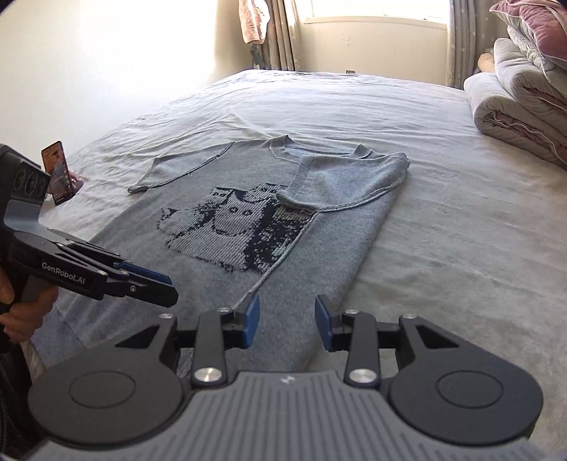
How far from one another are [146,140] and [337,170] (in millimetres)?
632

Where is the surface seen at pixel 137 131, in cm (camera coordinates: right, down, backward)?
(-56.6, -40.3, -83.8)

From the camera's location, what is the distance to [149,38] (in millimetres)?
1336

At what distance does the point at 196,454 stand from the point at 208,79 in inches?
98.94

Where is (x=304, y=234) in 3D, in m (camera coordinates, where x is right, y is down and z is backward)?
(0.021, -0.002, -0.300)

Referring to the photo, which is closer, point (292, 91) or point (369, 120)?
point (369, 120)

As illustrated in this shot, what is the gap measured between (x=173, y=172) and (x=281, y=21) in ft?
7.88

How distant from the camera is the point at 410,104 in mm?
728

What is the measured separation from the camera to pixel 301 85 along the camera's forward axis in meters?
1.05

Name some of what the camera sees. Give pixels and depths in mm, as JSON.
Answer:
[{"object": "unfolded sleeve", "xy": [177, 167], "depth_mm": 506}]

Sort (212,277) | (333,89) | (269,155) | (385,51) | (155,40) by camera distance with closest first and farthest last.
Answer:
(212,277)
(269,155)
(333,89)
(155,40)
(385,51)

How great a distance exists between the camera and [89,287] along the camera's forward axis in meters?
0.14

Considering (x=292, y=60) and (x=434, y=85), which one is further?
(x=292, y=60)

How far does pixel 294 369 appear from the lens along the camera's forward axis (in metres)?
0.19

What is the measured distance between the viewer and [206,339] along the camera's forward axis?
0.251ft

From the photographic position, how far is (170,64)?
1.60 metres

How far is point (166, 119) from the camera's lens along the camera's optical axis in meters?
0.89

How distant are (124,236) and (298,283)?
27.6 cm
